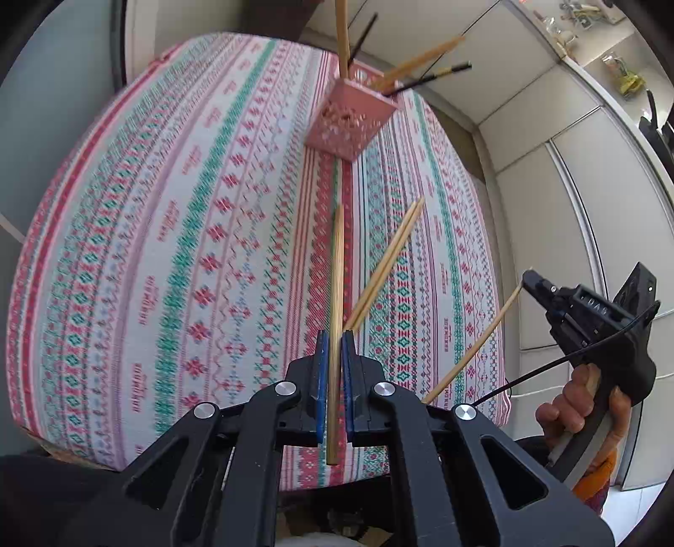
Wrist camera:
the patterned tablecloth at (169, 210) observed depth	19.7 cm
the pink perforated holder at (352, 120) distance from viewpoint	24.1 cm
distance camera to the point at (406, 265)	29.5 cm
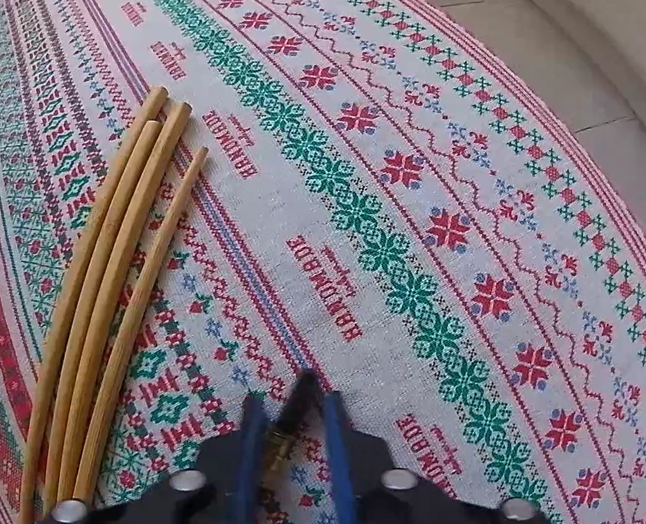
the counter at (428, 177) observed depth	14.4 cm
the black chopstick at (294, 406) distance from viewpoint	11.9 cm
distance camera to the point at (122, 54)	17.8 cm
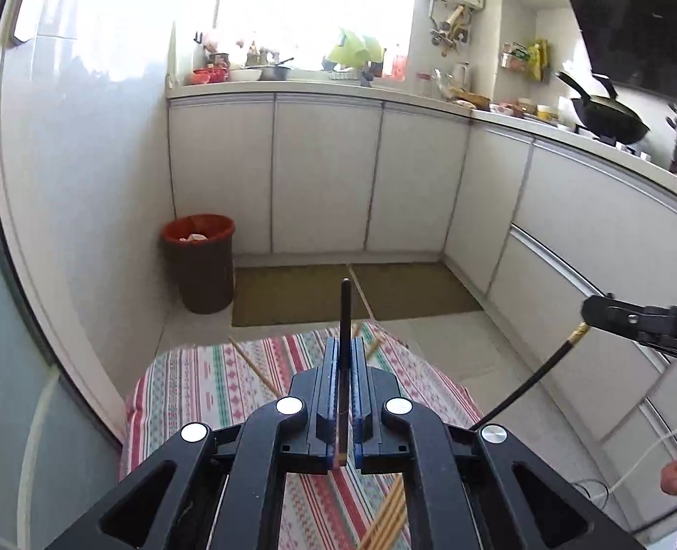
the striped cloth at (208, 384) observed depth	49.4 cm
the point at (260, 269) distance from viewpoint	131.5 cm
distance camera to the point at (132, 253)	72.0 cm
